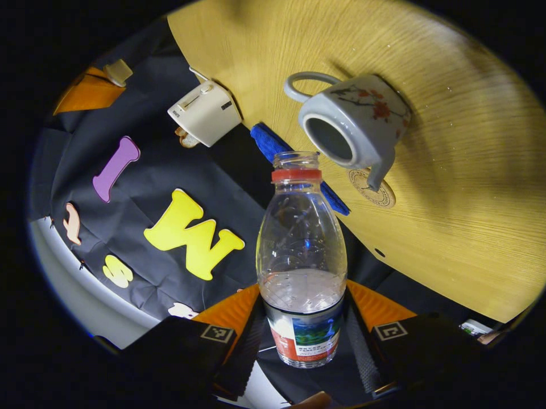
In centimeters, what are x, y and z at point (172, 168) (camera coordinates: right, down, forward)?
(-37.4, -14.7, 57.7)

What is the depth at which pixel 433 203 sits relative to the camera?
0.610 feet

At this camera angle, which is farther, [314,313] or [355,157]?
[355,157]

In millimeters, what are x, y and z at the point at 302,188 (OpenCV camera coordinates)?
(17, -11, 104)

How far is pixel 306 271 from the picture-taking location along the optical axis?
0.304 ft

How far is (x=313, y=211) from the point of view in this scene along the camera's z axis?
10.1cm

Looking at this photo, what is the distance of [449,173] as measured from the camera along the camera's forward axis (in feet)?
0.410

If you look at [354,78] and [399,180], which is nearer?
[354,78]

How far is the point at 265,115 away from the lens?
0.439 m

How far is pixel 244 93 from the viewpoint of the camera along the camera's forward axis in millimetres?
397

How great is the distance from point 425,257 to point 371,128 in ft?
1.453

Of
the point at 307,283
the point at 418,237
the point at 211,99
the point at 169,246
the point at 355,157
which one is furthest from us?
the point at 169,246

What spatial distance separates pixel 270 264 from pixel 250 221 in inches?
21.92

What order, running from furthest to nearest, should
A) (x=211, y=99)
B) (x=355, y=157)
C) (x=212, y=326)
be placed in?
(x=211, y=99) → (x=355, y=157) → (x=212, y=326)

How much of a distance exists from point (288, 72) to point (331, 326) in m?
0.353

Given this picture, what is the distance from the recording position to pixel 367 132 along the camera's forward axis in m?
0.102

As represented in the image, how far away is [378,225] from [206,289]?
30.80 inches

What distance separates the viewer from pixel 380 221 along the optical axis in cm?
41.5

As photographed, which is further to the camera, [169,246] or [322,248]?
[169,246]

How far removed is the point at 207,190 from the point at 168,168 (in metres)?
0.184

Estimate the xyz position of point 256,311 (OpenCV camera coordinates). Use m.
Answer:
(-0.014, 0.078, 0.098)

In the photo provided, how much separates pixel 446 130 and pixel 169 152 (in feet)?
2.413

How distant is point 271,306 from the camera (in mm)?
100
